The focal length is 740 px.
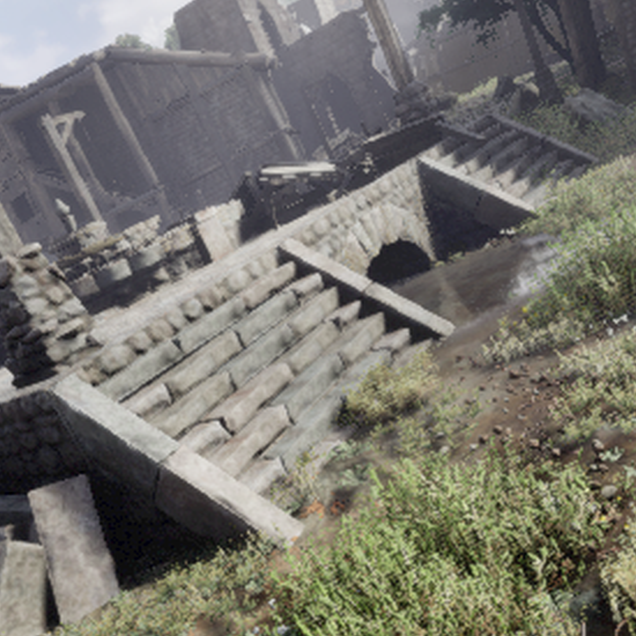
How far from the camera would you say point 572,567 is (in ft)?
12.8

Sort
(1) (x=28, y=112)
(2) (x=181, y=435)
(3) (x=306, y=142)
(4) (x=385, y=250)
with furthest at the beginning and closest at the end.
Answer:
1. (3) (x=306, y=142)
2. (1) (x=28, y=112)
3. (4) (x=385, y=250)
4. (2) (x=181, y=435)

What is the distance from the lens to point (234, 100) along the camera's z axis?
30.9 meters

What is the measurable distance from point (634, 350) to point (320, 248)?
15.2ft

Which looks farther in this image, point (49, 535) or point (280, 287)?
point (280, 287)

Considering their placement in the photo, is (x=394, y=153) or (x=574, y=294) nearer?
(x=574, y=294)

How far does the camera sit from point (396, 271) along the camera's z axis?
1229 centimetres

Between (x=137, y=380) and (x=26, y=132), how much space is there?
1123 inches

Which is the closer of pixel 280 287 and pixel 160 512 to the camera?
pixel 160 512

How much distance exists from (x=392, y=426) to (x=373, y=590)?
2797 mm

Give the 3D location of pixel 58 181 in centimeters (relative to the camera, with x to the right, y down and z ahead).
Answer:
(-1063, -550, 3033)

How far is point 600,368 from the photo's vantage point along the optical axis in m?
5.67

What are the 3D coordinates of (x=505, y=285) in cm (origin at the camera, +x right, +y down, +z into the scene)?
(228, -37, 925)

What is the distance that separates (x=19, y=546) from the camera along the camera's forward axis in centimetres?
556

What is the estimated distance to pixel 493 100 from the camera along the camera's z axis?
39.2 metres

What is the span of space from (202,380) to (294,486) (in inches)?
64.1

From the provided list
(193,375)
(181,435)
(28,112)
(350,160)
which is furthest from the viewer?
(28,112)

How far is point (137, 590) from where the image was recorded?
556cm

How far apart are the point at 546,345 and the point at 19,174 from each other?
2817 cm

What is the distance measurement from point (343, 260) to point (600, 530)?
6.40m

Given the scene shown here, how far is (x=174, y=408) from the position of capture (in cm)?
648

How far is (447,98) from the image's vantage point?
141 feet

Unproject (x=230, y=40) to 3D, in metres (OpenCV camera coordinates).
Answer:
(-5.13, -15.75, 43.60)
